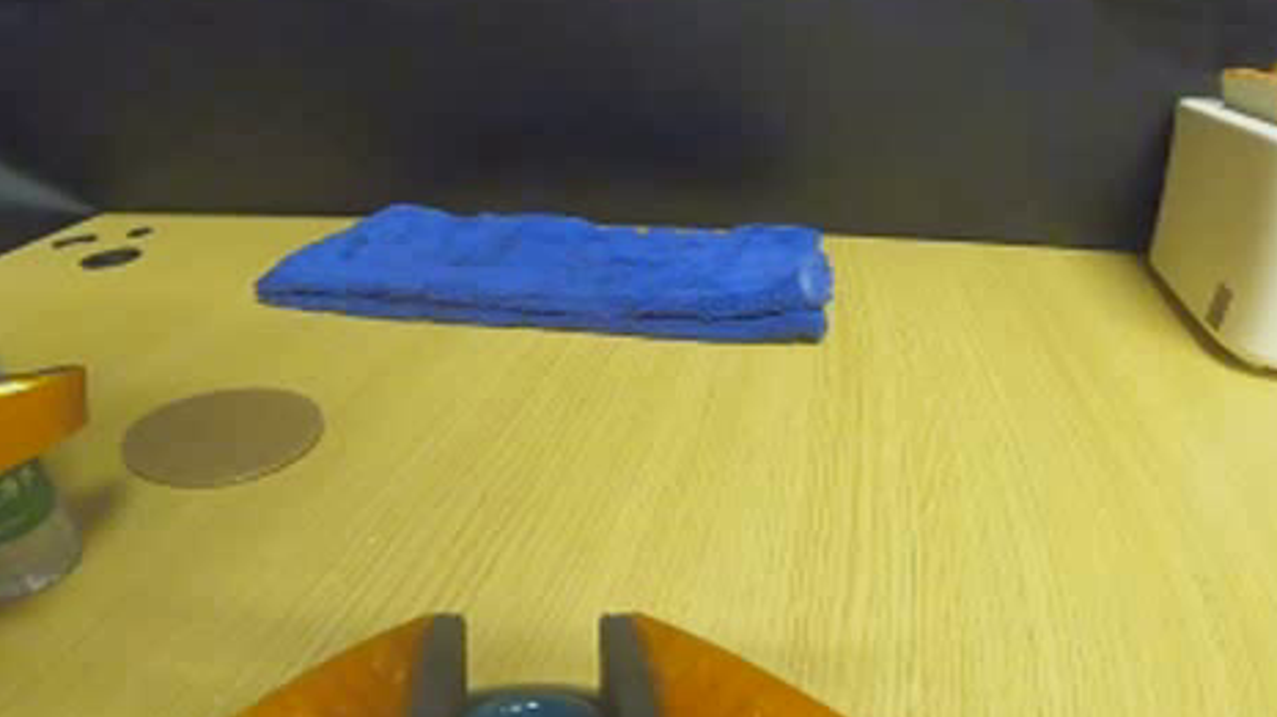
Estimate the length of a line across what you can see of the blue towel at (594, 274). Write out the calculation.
Actual size ≈ 36.5 cm
Edges: (288, 259), (831, 286)
Apparent size = sqrt((831 - 288)^2 + (286 - 259)^2) = 544 px
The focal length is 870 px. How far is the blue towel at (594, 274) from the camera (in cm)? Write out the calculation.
Depth = focal length * actual size / apparent size = 870 * 36.5 / 544 = 58.4 cm
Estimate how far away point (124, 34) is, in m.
0.64
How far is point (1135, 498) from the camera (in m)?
0.32
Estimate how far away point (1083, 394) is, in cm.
40.7
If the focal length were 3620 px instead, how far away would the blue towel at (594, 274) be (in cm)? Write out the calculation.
Depth = focal length * actual size / apparent size = 3620 * 36.5 / 544 = 242.9 cm
